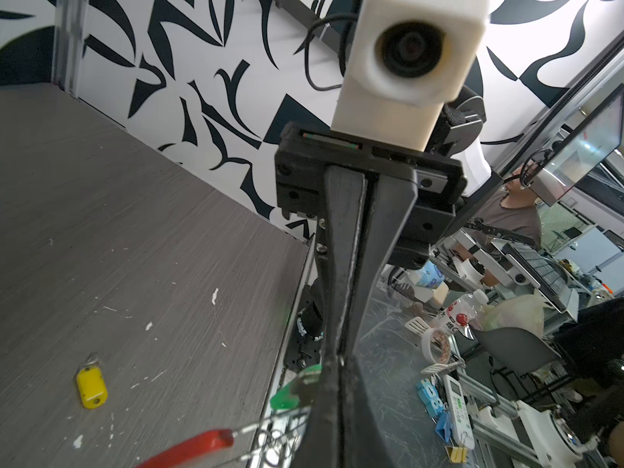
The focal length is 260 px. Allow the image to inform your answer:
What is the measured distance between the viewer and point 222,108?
69.0 centimetres

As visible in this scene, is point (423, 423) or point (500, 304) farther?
point (500, 304)

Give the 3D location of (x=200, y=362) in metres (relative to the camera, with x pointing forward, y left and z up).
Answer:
(0.436, 0.170, -0.185)

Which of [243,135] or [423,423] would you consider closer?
[423,423]

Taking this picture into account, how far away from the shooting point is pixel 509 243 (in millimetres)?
511

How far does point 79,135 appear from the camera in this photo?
61.2 cm

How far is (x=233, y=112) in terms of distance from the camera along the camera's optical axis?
2.265 feet

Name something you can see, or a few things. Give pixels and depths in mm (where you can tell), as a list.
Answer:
- green key (291, 392)
- yellow key (92, 387): 353 mm

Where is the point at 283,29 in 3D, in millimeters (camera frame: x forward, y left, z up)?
(576, 61, 427)

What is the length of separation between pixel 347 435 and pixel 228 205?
70.0cm

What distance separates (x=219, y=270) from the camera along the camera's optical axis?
568mm

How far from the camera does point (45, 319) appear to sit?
0.379 metres

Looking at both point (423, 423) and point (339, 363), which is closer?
point (339, 363)

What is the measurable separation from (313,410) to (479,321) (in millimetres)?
1557

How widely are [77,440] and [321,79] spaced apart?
684mm

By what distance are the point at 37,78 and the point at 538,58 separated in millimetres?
1136

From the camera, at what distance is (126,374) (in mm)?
382

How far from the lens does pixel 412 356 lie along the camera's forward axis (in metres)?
0.688
